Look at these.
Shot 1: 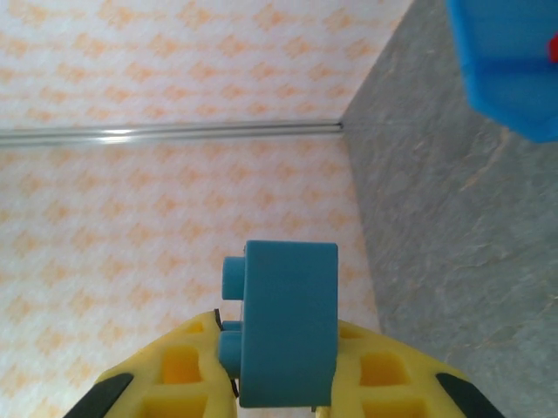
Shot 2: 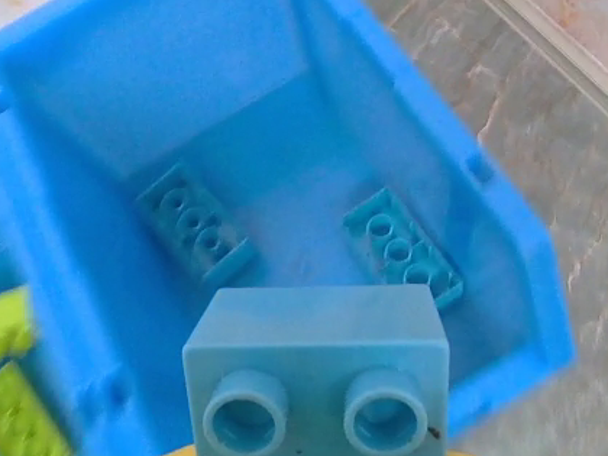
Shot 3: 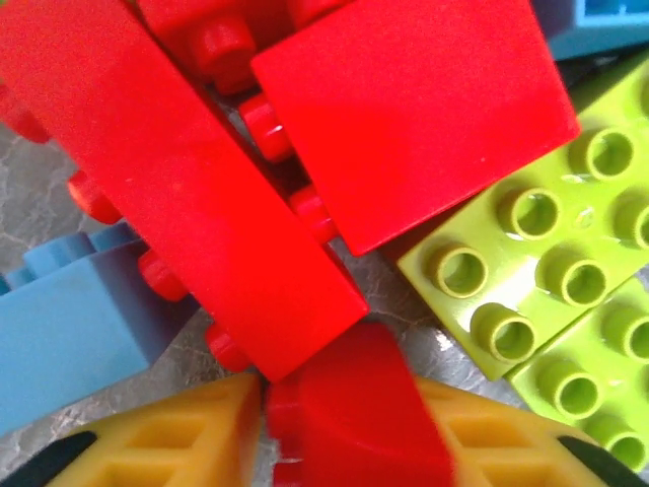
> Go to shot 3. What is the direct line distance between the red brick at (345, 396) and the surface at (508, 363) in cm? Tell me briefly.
Straight line: 3.5 cm.
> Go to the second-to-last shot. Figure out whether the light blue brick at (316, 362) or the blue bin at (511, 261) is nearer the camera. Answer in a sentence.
The light blue brick is closest.
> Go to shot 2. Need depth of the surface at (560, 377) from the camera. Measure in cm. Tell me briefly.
Estimated at 26.0 cm.
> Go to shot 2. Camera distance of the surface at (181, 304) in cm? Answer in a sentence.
The depth is 30.2 cm.
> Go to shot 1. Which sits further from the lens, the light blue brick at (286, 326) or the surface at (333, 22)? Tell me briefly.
The surface at (333, 22), by depth.
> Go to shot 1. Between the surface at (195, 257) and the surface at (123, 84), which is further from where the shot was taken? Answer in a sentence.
I'd go with the surface at (195, 257).
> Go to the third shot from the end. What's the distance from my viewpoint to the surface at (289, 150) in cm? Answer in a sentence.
That's 92.6 cm.
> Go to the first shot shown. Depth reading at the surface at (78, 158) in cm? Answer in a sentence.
The surface at (78, 158) sits about 84.3 cm away.
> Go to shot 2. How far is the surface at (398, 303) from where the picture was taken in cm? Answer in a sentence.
Its depth is about 7.7 cm.
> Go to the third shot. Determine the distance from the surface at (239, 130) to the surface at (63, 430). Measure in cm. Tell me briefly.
Close to 8.1 cm.
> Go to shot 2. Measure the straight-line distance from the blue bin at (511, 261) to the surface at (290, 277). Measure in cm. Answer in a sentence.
I'd say 14.0 cm.
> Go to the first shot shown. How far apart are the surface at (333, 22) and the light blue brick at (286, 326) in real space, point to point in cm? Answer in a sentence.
It comes to 64.0 cm.
